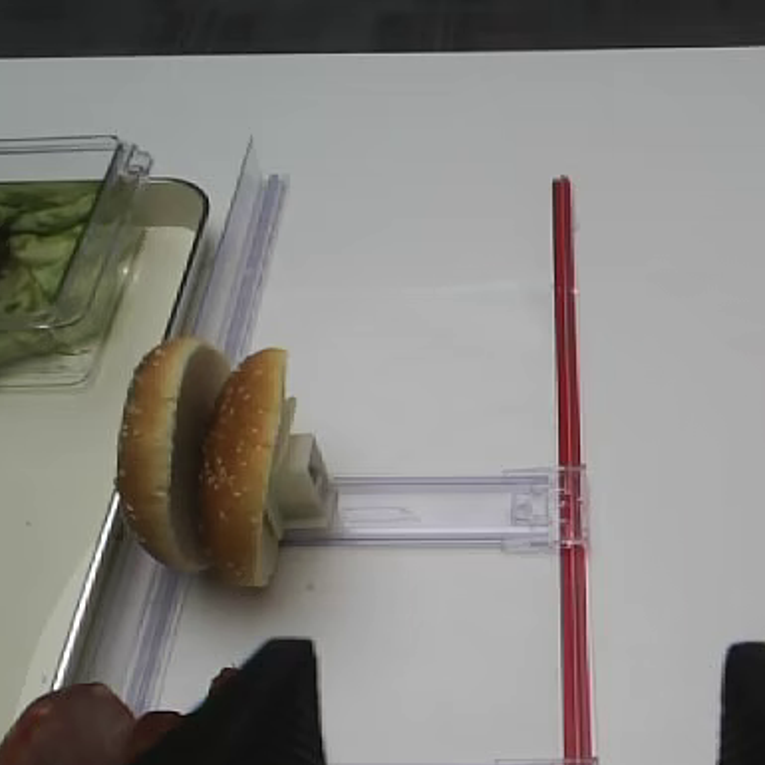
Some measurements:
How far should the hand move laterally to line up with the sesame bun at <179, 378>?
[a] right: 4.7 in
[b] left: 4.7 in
[b]
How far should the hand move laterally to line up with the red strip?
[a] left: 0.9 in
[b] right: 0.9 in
[b]
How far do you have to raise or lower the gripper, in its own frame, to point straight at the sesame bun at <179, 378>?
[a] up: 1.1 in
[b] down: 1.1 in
[b]
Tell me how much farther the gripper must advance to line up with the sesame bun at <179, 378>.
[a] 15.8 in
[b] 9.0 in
[b]
